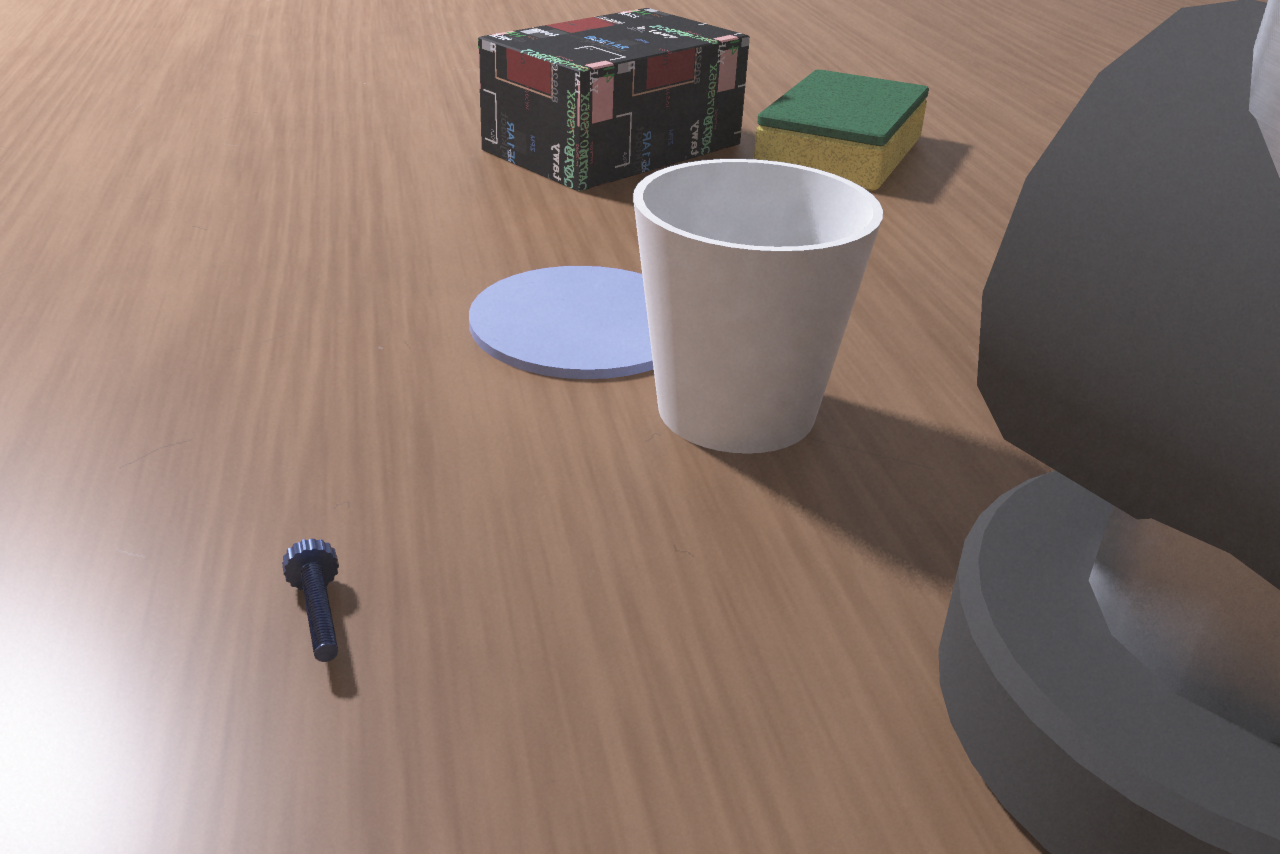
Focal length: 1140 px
[request] What's the length of the vector from the spot at pixel (1112, 471) to the coaster seen at (566, 322)?
[reply] 0.25 m.
[request] what depth is the coaster seen at (566, 322) at
[reply] 0.44 m.
[request] What's nearer the camera in this picture, the sponge seen at (843, 125) or the bolt seen at (313, 579)?
[reply] The bolt.
[request] Measure the cup seen at (748, 302) to the bolt seen at (313, 579), straight line.
[reply] 0.15 m.
[request] Estimate the distance from the camera to the cup seen at (748, 302).
[reply] 0.34 m.
[request] farther from camera: the spot at pixel (471, 38) or the spot at pixel (1112, 471)?
[reply] The spot at pixel (471, 38).
